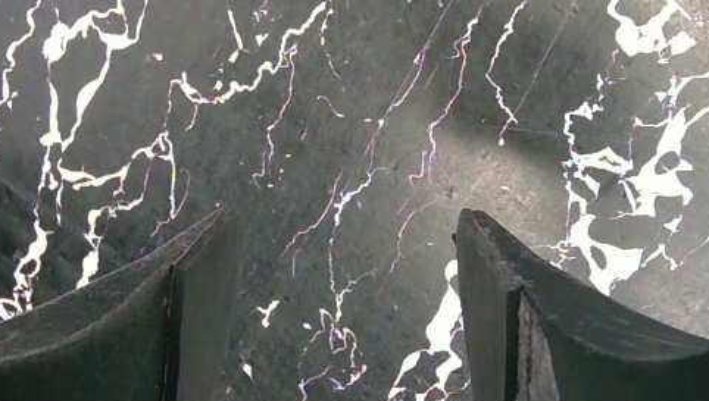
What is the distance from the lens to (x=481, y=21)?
0.227 meters

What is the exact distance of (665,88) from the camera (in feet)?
0.694

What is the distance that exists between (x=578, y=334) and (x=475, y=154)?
17.5 centimetres

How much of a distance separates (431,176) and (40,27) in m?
0.200

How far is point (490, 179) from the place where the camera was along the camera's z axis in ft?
0.798

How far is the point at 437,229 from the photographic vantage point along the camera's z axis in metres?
0.257

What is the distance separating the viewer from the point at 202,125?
284mm

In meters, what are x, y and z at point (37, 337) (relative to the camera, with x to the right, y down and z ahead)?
(-0.037, 0.016, 0.078)

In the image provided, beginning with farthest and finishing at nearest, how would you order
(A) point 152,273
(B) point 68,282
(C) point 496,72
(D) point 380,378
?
(B) point 68,282, (D) point 380,378, (C) point 496,72, (A) point 152,273

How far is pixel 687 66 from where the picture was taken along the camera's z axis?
0.207 metres

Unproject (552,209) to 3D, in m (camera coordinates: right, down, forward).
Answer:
(0.074, 0.003, 0.238)

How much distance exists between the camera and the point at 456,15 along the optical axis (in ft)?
0.753

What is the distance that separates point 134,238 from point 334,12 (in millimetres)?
152

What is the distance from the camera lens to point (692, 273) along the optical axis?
8.92 inches

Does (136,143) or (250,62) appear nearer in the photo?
(250,62)

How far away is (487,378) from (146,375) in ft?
0.179

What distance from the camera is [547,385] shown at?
0.071m

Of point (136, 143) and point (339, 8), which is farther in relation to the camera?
point (136, 143)

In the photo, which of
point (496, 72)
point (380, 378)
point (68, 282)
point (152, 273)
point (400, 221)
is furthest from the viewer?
point (68, 282)

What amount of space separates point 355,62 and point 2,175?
20.8cm

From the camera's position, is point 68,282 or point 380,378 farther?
point 68,282

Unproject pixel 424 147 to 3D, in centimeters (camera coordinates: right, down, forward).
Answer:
(2.8, -2.1, 24.9)

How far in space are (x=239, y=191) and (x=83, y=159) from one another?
0.087 metres
